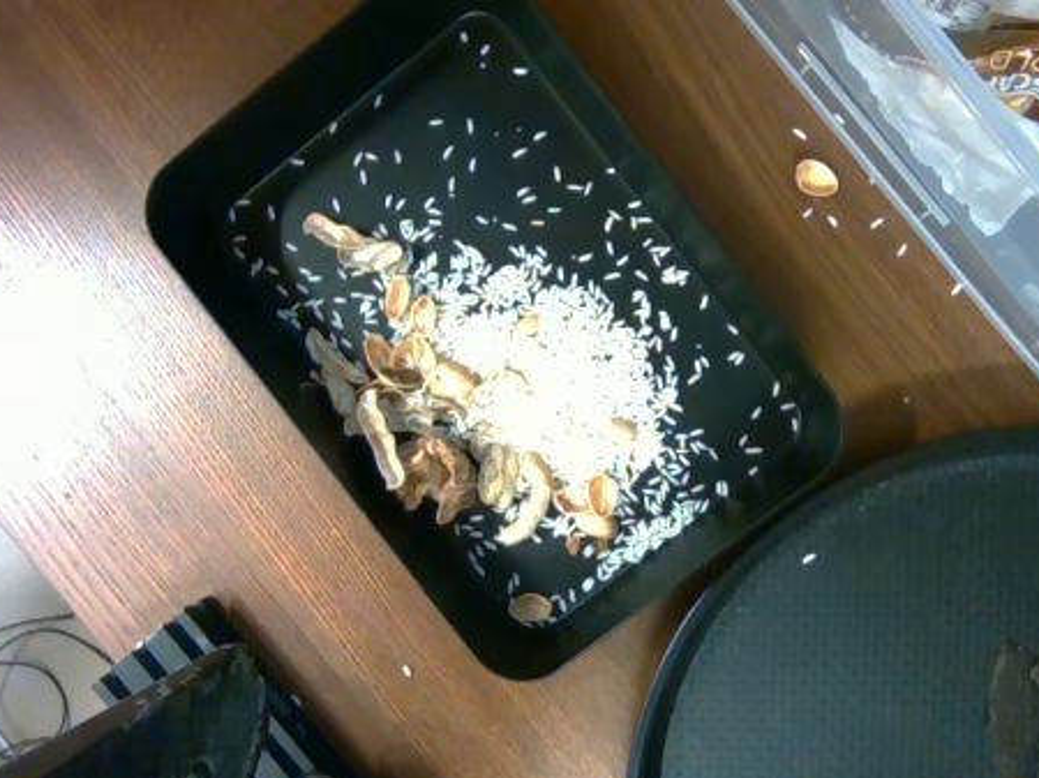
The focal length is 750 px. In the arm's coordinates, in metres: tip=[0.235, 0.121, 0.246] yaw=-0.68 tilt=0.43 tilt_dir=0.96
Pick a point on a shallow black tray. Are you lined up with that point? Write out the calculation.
Shallow black tray: at (218, 162)
Going straight down, the gripper lands at: (647, 474)
Offset right in the picture ≈ -0.191 m
Offset up in the picture ≈ 0.138 m
Picture right, in the arm's axes = (cos(yaw), sin(yaw)) = (cos(-0.68), sin(-0.68)) = (0.778, -0.629)
Picture up, in the arm's axes = (-sin(yaw), cos(yaw)) = (0.629, 0.778)
Move = offset right × picture right + offset up × picture up = -0.191 × (0.778, -0.629) + 0.138 × (0.629, 0.778) = (-0.062, 0.228) m
Goal = tip + move = (0.235, 0.121) + (-0.062, 0.228) = (0.173, 0.349) m
Length of the move = √((-0.062)² + 0.228²) = 0.236 m
Lined up (within 0.02 m)? 0.236 ≥ 0.02, so no
